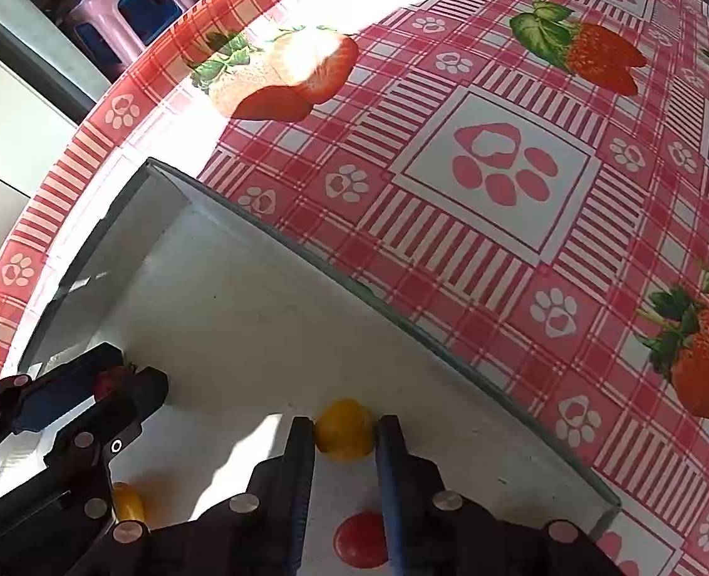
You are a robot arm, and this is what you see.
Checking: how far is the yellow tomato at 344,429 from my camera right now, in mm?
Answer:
about 110 mm
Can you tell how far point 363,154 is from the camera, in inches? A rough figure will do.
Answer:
about 6 in
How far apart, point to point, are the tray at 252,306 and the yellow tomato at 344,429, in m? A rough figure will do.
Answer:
about 0.06 m
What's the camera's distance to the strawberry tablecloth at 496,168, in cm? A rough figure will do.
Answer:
about 15 cm
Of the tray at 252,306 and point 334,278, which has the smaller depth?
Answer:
point 334,278
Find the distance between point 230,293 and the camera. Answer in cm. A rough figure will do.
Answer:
about 15 cm
